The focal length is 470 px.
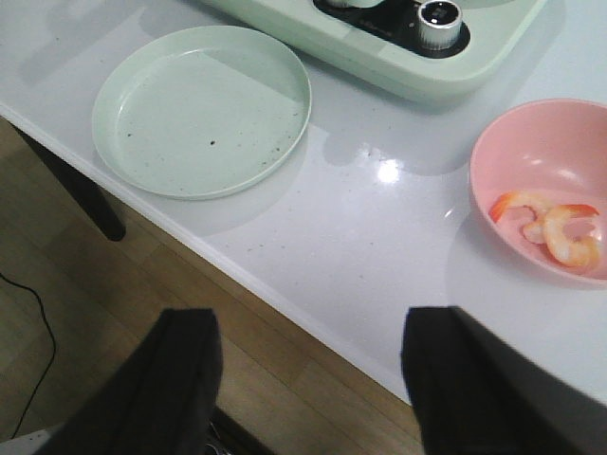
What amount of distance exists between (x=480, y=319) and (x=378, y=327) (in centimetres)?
6.7

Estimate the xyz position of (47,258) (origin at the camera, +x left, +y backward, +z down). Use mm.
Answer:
(681, -1270, 112)

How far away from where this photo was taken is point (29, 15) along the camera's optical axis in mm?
497

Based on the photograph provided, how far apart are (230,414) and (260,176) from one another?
81.9cm

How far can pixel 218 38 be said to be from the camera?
438 mm

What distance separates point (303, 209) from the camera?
36.0 centimetres

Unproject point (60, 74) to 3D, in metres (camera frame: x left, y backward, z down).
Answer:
(0.230, -0.452, -0.136)

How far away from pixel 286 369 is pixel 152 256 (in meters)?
0.473

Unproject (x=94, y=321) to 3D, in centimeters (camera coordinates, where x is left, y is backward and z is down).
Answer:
(51.4, -117.3, 26.2)

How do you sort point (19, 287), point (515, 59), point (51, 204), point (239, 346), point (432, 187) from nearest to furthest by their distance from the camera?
point (432, 187) < point (515, 59) < point (239, 346) < point (19, 287) < point (51, 204)

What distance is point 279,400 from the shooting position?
1.026 meters

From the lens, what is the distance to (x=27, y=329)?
3.861 feet

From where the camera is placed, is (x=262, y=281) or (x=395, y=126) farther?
(x=395, y=126)

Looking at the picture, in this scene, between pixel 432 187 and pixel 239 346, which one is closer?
pixel 432 187

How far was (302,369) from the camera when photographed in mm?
1052

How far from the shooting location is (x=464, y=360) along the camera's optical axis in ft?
0.297

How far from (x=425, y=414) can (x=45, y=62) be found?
49.6cm

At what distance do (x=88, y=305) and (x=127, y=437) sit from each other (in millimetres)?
1249

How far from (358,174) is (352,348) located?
137 millimetres

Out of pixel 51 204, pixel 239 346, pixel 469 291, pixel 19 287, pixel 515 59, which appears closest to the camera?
pixel 469 291

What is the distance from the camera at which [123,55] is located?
45.8 centimetres

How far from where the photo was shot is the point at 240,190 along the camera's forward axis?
36.2cm

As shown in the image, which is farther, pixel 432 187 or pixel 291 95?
pixel 291 95
